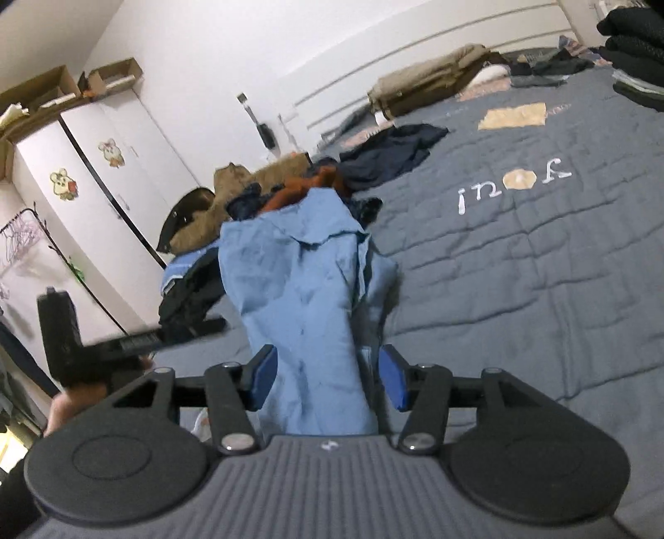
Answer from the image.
**Question:** What's the distance from my viewpoint to the spot at (424, 137)? Roughly is fine.
**Answer:** about 73 centimeters

**Question:** how far apart the spot at (508, 330) and the spot at (438, 329)
Roughly is fine.
**Answer:** about 7 centimeters

**Question:** How far back from the lens is the spot at (511, 114)? Roughly is fine.
**Answer:** about 61 centimeters

**Question:** Is the spot at (510, 163) more in the foreground than the spot at (438, 329)?
**Answer:** no

**Question:** Check if the spot at (508, 330) is closer to camera than the spot at (69, 244).
**Answer:** yes

**Question:** The spot at (437, 294) closer than 50 centimeters to the lens?
**Answer:** yes

**Question:** Compute the norm of the vector from the spot at (510, 163) to the spot at (69, 244). Roughly is fine.
**Answer:** about 218 centimeters

**Question:** Measure how far the spot at (511, 114) and the spot at (424, 137) are from each other. Roughly is fine.
**Answer:** about 25 centimeters

